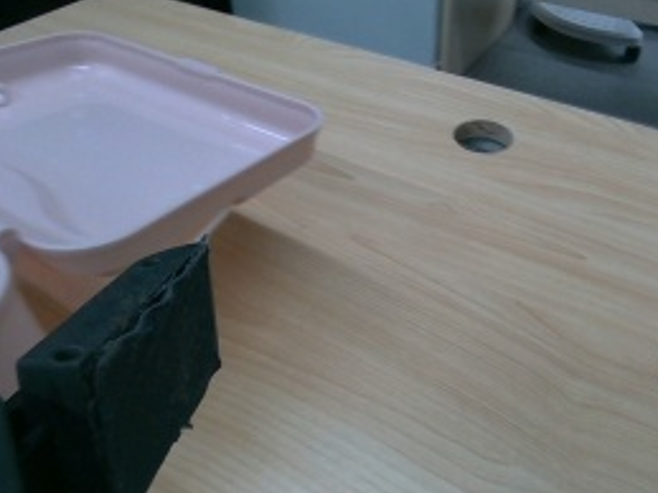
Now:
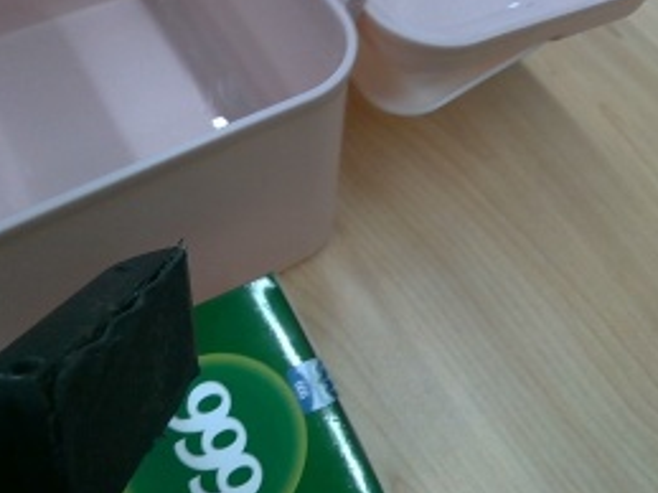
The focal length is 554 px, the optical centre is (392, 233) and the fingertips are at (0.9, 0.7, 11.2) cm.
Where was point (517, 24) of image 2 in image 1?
[183, 201]
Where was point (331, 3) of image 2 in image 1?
out of view
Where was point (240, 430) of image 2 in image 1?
out of view
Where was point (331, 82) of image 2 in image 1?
out of view
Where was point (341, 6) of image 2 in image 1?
out of view
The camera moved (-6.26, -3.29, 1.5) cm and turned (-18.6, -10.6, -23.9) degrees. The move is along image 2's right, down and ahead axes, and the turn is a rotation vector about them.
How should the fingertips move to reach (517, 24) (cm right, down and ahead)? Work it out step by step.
Same point in image 1: (183, 201)
Lens distortion: small
Without the rotation = (183, 201) rotated by (18.6, 10.6, 23.9) degrees = (348, -46)
Disparity in x = 348 - 517 = -169 px
Pixels from centre = 348 - 392 = -44 px
Depth = (focal length * move right - pixels from centre * move ahead) / disparity = (554 * (-6.26) - (-44) * 1.5) / (-169) = (-3468.04 - (-66)) / (-169) = -3402.04 / (-169) = 20.1 cm
Right of the camera = (x - centre x) * depth / focal length = (517 - 392) * 20.1 / 554 = 4.5 cm
Down from the camera = (y - centre y) * depth / focal length = (24 - 233) * 20.1 / 554 = -7.6 cm
From the fingertips = (right, down, depth) - fingertips = (4.5, -7.6, 20.1) - (0.9, 0.7, 11.2) = (3.6, -8.3, 8.9) cm
Between the fingers? no
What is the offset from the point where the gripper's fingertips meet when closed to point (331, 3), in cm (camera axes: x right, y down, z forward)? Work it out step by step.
Same point in image 1: out of view, so can't triangulate
Estimated depth ~ 17.2 cm
Right of the camera = (x - centre x) * depth / focal length = (331 - 392) * 17.2 / 554 = -1.9 cm
Down from the camera = (y - centre y) * depth / focal length = (3 - 233) * 17.2 / 554 = -7.1 cm
From the fingertips = (right, down, depth) - fingertips = (-1.9, -7.1, 17.2) - (0.9, 0.7, 11.2) = (-2.8, -7.8, 6.0) cm
Between the fingers? no
